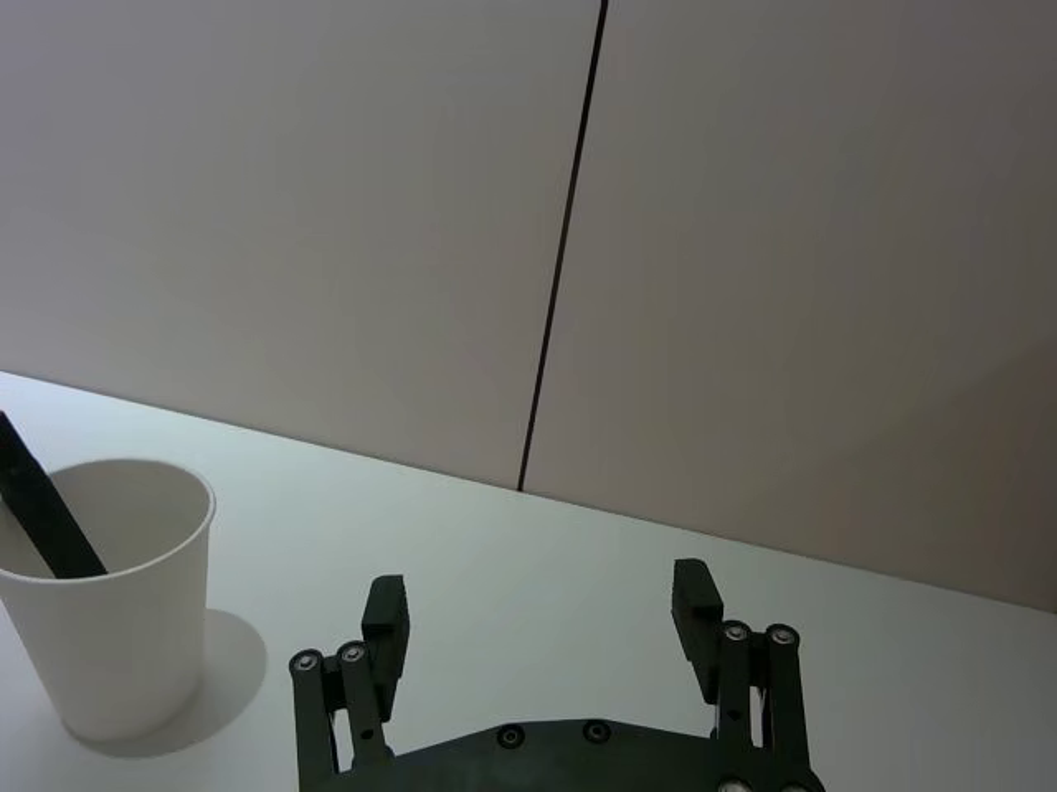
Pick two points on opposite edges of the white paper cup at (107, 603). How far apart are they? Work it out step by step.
Real size ≈ 13.0 cm
Edge pixels: (107, 461), (107, 740)
Size in the image = 740 − 461 = 279 px
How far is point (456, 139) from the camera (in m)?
0.423
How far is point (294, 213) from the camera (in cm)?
46.7
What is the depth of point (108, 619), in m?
0.259
